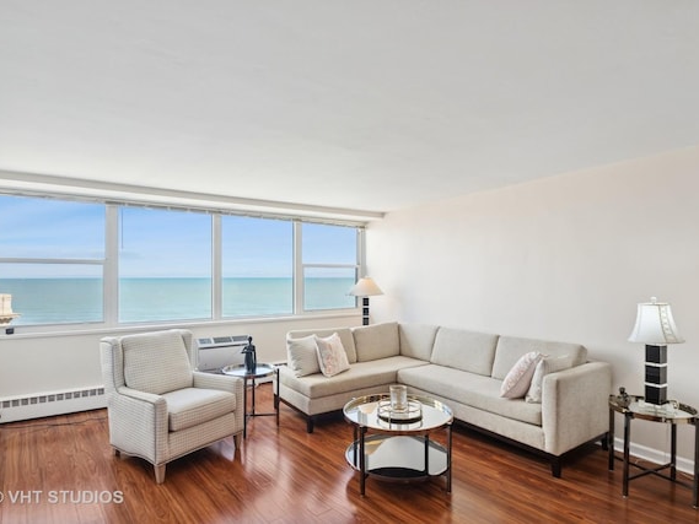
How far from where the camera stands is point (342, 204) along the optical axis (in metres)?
5.29

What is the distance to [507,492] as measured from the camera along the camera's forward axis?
2.69 meters

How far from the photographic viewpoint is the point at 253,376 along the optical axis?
3.69 meters

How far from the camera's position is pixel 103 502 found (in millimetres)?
2513

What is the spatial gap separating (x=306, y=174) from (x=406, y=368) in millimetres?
2225

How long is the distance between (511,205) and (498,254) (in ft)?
1.73

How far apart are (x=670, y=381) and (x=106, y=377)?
13.9 feet

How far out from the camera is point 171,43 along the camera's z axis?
1.60 meters

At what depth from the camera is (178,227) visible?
4.98 m

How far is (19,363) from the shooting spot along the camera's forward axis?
382cm

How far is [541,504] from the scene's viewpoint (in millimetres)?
2540

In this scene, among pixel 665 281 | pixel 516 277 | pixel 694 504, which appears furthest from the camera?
pixel 516 277

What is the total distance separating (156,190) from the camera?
417 centimetres

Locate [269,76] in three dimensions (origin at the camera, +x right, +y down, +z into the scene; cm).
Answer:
(-37, -86, 189)

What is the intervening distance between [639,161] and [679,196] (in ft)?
1.33

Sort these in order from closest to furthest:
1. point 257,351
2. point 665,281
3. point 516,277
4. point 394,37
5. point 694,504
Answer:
point 394,37 → point 694,504 → point 665,281 → point 516,277 → point 257,351

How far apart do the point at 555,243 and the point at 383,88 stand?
262 cm

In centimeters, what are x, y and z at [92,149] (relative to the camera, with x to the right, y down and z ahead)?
(-184, -81, 289)

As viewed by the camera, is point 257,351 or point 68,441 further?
point 257,351

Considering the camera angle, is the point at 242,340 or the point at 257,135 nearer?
the point at 257,135

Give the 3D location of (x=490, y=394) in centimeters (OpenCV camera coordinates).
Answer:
(116, 109, 339)

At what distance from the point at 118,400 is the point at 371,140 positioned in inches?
104

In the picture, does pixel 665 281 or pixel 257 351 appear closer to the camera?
pixel 665 281
